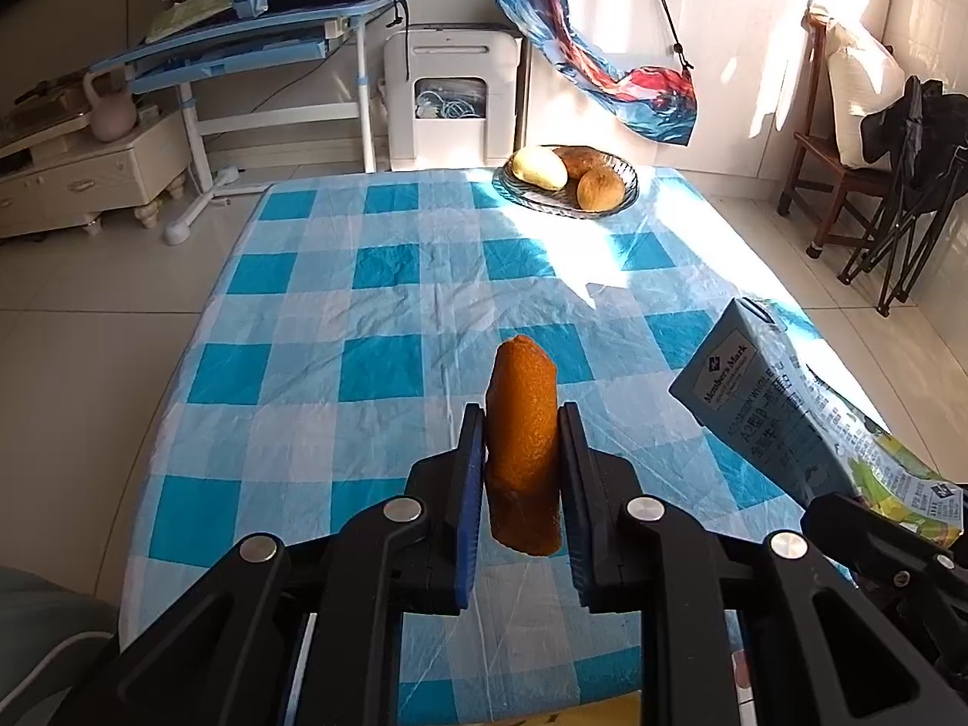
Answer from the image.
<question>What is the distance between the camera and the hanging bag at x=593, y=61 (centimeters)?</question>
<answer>109.4 centimeters</answer>
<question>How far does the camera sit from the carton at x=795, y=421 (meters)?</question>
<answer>0.124 meters</answer>
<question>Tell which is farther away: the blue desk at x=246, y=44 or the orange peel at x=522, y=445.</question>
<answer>the blue desk</answer>
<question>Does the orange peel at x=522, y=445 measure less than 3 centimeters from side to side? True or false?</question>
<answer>true</answer>
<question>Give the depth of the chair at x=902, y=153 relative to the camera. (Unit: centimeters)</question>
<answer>81.2 centimeters</answer>
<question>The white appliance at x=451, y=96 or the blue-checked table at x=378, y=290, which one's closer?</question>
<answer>the blue-checked table</answer>
